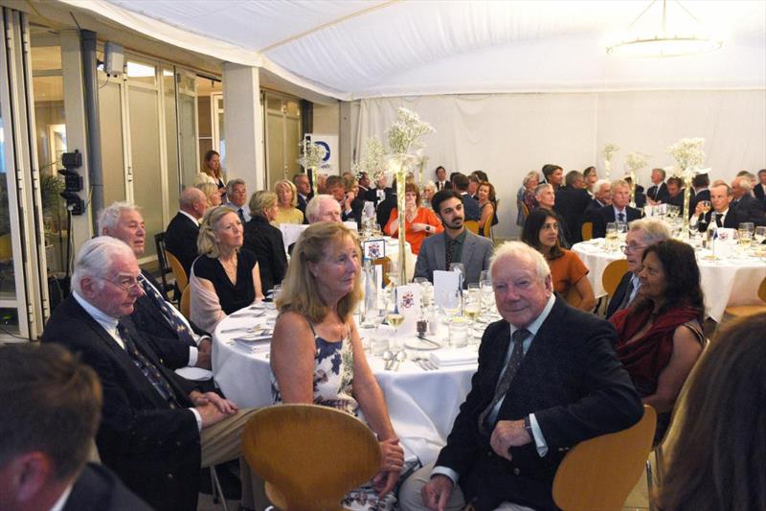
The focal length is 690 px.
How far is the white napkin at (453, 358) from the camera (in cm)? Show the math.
Endpoints: (429, 360), (478, 354)
Actual size: about 22.1 cm
Apparent size = sqrt((478 - 429)^2 + (360 - 354)^2) = 49 px
Distance from the camera = focal length * actual size / apparent size = 690 * 22.1 / 49 = 311.2 cm
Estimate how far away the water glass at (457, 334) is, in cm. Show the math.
Endpoints: (458, 316), (458, 348)
Actual size: about 15.0 cm
Apparent size = 348 - 316 = 32 px
Distance from the camera = focal length * actual size / apparent size = 690 * 15.0 / 32 = 323.4 cm
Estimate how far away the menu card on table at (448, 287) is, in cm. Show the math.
Endpoints: (446, 270), (446, 310)
Actual size: about 20.9 cm
Apparent size = 310 - 270 = 40 px
Distance from the camera = focal length * actual size / apparent size = 690 * 20.9 / 40 = 360.5 cm
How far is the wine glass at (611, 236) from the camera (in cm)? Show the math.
Endpoints: (611, 222), (612, 251)
Actual size: about 28.9 cm
Apparent size = sqrt((612 - 611)^2 + (251 - 222)^2) = 29 px
Distance from the camera = focal length * actual size / apparent size = 690 * 28.9 / 29 = 687.6 cm
